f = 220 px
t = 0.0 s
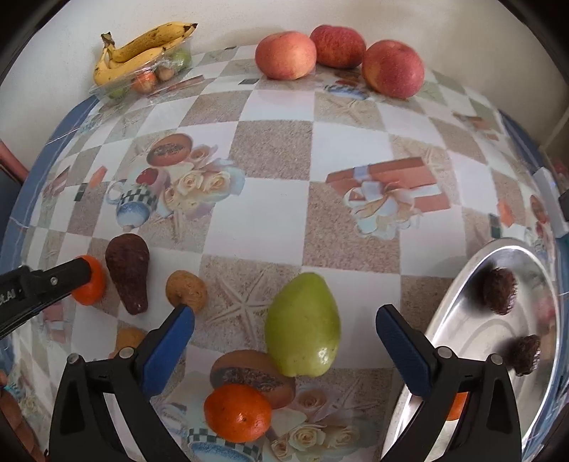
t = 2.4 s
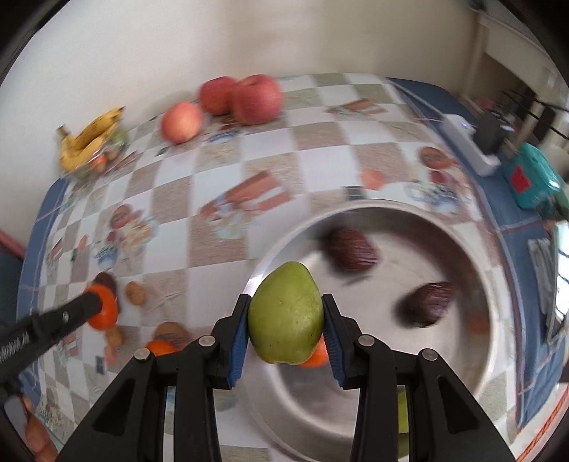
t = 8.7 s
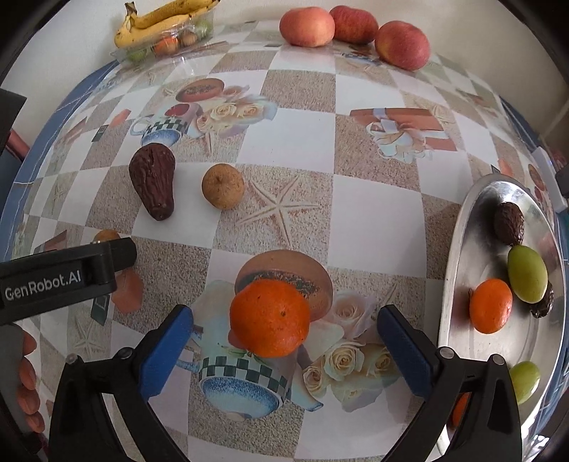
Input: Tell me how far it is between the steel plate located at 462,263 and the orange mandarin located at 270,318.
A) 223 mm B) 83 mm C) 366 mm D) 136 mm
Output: D
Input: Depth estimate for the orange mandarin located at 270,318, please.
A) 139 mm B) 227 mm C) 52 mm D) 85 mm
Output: D
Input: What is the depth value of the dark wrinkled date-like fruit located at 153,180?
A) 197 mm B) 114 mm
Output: B
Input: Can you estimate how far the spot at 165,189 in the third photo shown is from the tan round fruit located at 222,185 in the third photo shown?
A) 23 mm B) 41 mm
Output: B
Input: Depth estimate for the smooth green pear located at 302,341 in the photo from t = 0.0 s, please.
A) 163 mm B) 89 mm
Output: B
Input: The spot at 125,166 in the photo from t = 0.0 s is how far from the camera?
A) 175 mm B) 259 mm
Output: A
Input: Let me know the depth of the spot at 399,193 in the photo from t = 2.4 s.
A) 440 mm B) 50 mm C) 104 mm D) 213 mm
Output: D
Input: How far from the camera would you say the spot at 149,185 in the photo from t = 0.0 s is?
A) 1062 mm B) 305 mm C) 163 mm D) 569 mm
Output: C
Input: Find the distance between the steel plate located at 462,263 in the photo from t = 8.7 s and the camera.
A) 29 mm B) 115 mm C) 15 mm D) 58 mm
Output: B
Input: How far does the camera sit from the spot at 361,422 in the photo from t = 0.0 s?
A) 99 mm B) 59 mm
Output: A
